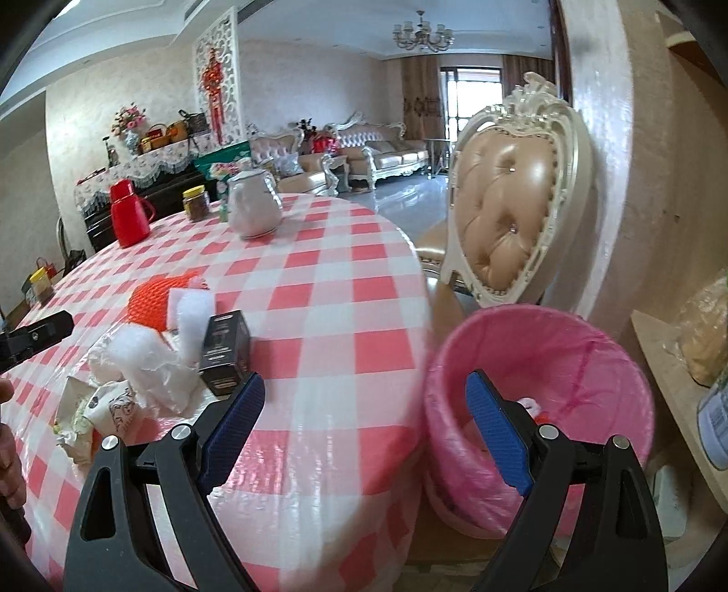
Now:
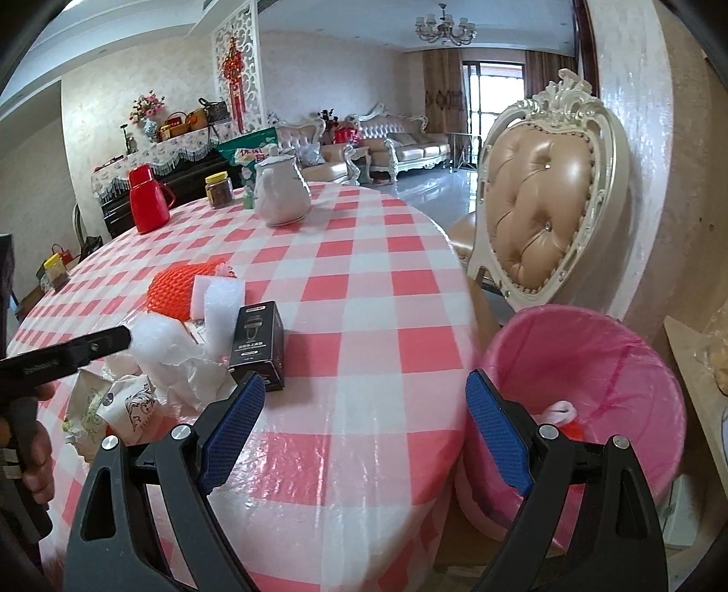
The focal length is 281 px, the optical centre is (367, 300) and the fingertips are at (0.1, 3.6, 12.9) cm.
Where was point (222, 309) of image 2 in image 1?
[193, 319]
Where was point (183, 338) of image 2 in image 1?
[159, 345]
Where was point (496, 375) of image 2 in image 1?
[446, 373]
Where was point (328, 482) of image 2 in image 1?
[286, 473]
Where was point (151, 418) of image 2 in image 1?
[132, 420]
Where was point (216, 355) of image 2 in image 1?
[188, 361]
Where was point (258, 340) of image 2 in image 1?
[224, 346]
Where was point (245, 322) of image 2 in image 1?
[214, 330]
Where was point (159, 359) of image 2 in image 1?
[138, 365]
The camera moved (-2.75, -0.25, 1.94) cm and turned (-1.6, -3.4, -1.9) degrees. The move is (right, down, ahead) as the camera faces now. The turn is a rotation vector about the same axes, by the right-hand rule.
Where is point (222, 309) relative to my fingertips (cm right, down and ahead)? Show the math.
Same point in image 1: (193, 319)
Lens distortion: too large to triangulate
Depth by eye ≈ 22.4 cm
Right of the camera ≈ -12.7 cm
Down from the camera ≈ 0.8 cm
Offset = (right, down, depth) − fingertips = (-12.7, 0.8, 22.4) − (0.1, 3.6, 12.9) = (-12.8, -2.8, 9.5) cm
Is that point where the fingertips would close? no
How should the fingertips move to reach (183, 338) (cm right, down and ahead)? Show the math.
Same point in image 1: (159, 345)
Lens distortion: too large to triangulate
Depth by eye ≈ 21.9 cm
Right of the camera ≈ -17.1 cm
Down from the camera ≈ 3.5 cm
Offset = (right, down, depth) − fingertips = (-17.1, 3.5, 21.9) − (0.1, 3.6, 12.9) = (-17.2, -0.1, 9.0) cm
Is that point where the fingertips would close? no
